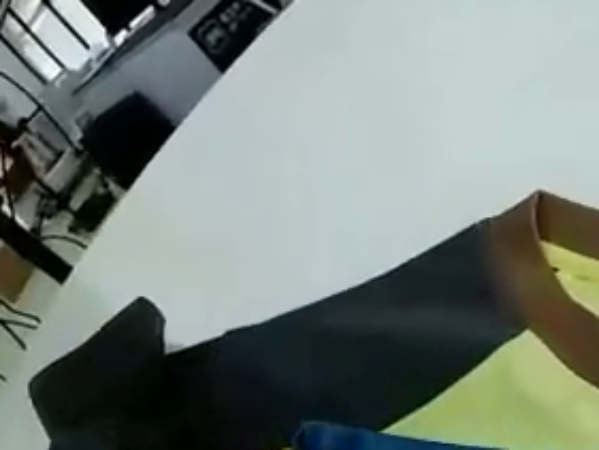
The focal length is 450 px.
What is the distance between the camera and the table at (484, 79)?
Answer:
23.3 cm.
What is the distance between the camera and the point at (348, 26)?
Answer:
40.7 cm.
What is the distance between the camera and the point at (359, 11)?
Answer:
42.5 cm.
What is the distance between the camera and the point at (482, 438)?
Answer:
11.2 cm.
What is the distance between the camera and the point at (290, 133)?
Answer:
31.7 cm.
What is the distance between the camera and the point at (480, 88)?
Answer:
22.9 cm.
